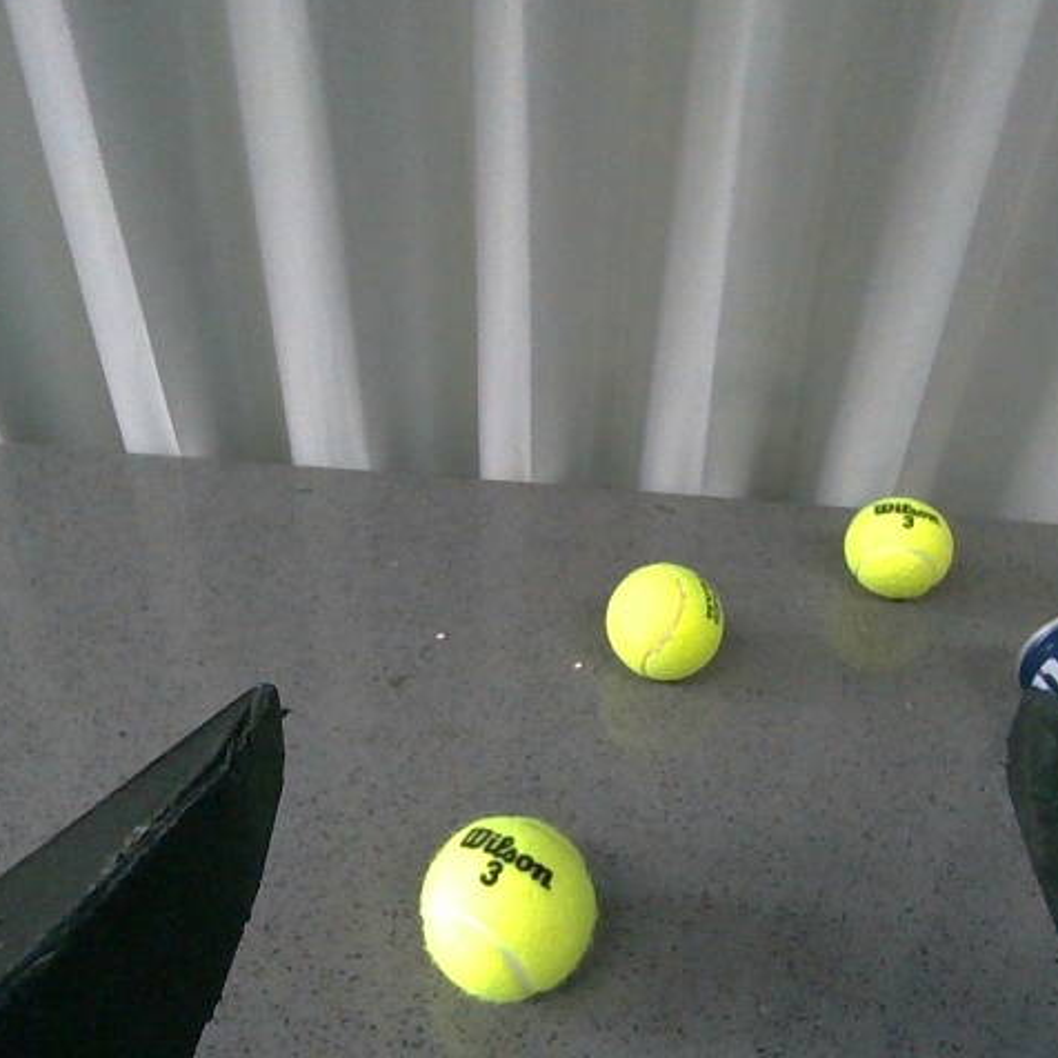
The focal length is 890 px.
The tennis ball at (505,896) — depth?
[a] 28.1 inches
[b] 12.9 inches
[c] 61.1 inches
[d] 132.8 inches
b
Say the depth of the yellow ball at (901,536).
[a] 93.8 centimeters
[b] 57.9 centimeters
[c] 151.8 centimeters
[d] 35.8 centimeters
b
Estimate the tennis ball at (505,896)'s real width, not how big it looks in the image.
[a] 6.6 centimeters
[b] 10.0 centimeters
a
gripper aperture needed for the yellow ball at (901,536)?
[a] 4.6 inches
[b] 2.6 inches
b
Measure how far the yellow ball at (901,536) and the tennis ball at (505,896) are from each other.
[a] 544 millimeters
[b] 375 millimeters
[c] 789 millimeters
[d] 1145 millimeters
b
